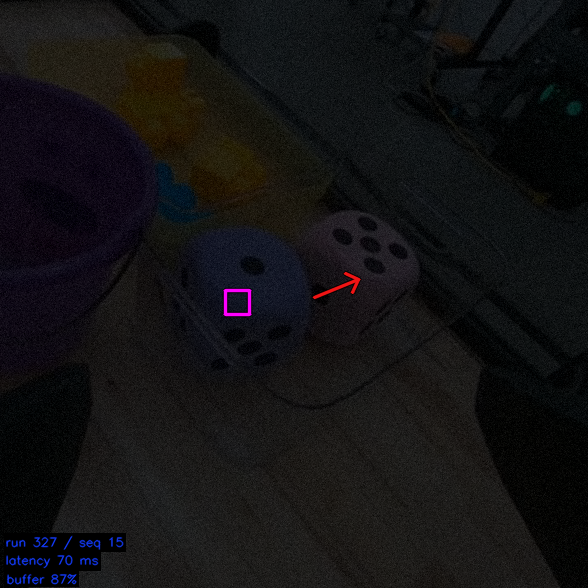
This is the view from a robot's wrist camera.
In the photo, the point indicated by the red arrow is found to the right of the gripper.
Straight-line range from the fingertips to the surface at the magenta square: nine inches.
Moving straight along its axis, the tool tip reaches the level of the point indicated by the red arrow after eleven inches.
